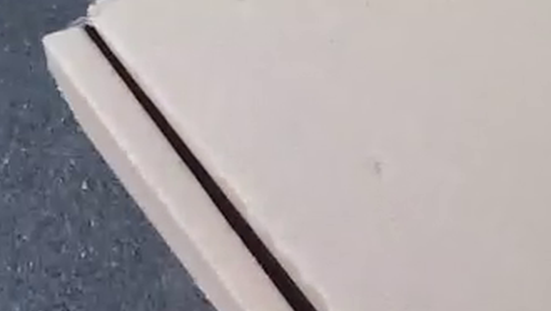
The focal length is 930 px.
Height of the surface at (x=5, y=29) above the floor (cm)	0
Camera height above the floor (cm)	22
